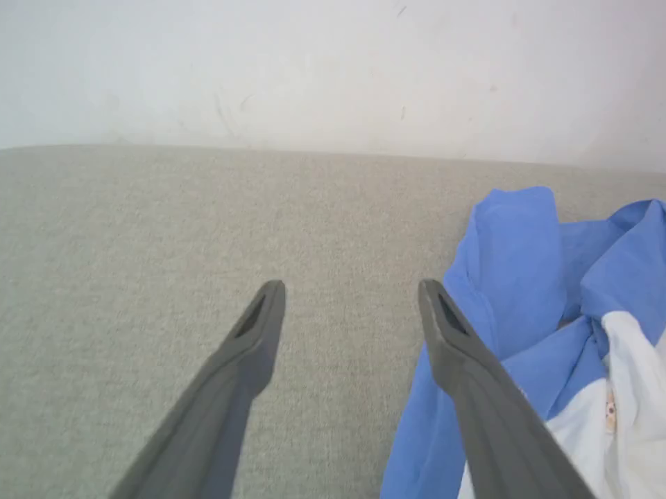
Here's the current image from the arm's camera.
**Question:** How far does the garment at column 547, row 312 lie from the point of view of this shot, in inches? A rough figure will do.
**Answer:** It's 9 in away.

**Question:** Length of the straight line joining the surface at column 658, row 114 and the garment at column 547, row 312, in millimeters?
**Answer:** 558 mm

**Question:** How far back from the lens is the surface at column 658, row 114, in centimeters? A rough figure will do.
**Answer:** Its depth is about 51 cm.

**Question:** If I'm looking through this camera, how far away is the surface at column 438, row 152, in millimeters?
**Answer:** 562 mm.

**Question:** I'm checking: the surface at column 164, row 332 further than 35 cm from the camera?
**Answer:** No.

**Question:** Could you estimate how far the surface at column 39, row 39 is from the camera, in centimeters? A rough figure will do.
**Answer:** Depth: 43 cm.

